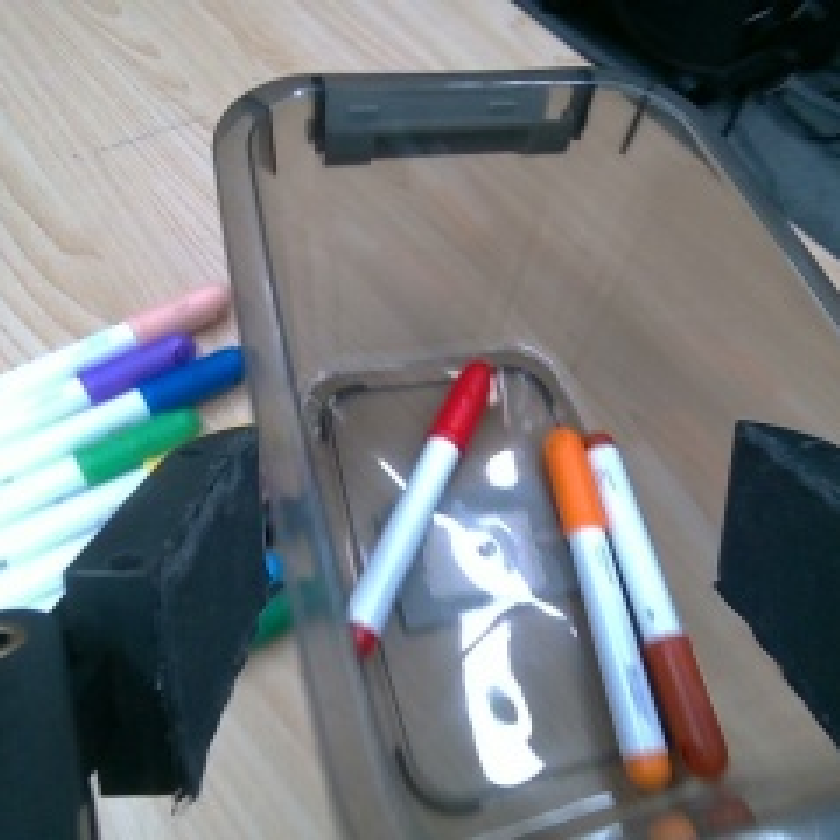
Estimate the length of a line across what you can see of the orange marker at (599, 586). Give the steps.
Real size ~ 13.1 cm
Edge pixels: (557, 433), (654, 787)
Size in the image = sqrt((654 - 557)**2 + (787 - 433)**2) = 367 px
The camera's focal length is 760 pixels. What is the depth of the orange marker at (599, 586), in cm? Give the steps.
Distance = focal length * real size / size in the image = 760 * 13.1 / 367 = 27.1 cm
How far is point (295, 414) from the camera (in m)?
0.168
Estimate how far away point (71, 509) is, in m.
0.267
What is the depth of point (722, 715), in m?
0.271
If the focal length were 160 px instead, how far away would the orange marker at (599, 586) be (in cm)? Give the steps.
Distance = focal length * real size / size in the image = 160 * 13.1 / 367 = 5.7 cm
